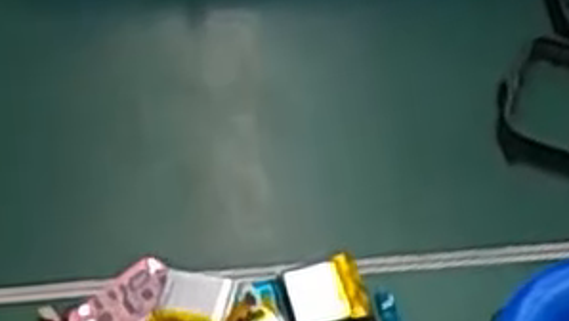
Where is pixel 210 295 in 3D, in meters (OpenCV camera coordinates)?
(-0.019, 0.034, 0.318)

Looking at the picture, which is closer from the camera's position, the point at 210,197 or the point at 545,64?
the point at 210,197

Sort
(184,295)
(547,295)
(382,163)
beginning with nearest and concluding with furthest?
(547,295) → (184,295) → (382,163)

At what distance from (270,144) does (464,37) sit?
0.069 meters

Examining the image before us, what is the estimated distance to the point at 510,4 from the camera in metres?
0.376

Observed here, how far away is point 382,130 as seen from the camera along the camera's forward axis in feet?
1.171

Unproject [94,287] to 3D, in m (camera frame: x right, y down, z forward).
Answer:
(-0.048, 0.032, 0.320)

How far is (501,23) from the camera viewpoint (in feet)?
1.221

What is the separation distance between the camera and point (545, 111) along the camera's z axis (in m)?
0.364

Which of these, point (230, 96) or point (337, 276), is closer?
point (337, 276)

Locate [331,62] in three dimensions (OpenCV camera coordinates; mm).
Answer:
(14, -29, 372)

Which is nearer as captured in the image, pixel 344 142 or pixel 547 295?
pixel 547 295

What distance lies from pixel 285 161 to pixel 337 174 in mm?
15

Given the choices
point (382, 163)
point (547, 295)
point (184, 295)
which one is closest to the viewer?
point (547, 295)

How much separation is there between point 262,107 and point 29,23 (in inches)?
3.67

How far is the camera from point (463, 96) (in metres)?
0.362

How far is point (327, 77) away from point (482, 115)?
4.7 centimetres

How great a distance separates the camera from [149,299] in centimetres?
32.1

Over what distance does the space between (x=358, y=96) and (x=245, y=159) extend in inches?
1.62

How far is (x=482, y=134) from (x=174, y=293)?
0.102 meters

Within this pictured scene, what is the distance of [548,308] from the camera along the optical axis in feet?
0.934

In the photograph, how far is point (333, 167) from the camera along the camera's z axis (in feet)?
1.160

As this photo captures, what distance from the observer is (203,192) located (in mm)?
333
